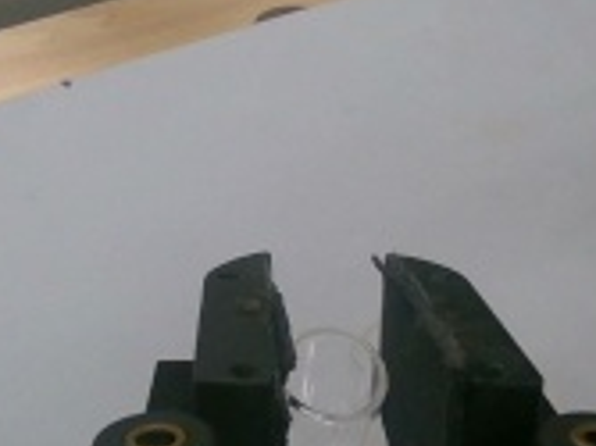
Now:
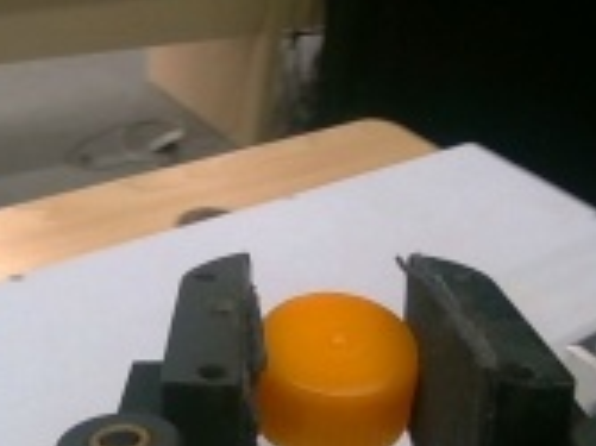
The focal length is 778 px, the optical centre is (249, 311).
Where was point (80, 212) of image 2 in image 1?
[140, 16]
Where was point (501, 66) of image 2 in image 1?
out of view
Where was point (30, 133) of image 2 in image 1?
out of view
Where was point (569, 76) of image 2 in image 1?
out of view
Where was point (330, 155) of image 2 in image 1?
out of view
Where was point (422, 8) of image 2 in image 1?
out of view
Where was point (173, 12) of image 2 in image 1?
out of view
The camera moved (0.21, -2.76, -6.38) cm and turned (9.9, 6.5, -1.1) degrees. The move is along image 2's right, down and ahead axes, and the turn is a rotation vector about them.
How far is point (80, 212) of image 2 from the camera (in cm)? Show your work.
Same point in image 1: (140, 16)
Lens distortion: small
Corrected for the turn = (140, 16) rotated by (-9.9, -6.5, 1.1) degrees = (60, 154)
Parallax in y = 154 - 212 = -58 px
Pixels from centre = 154 - 311 = -157 px
Depth = (focal length × move down - pixels from centre × move ahead) / parallax = (778 × (-2.76) - (-157) × (-6.38)) / (-58) = (-2147.28 - 1001.66) / (-58) = -3148.94 / (-58) = 54.3 cm
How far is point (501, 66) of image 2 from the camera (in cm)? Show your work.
Same point in image 1: out of view, so can't triangulate
Depth by eye ≈ 126.4 cm
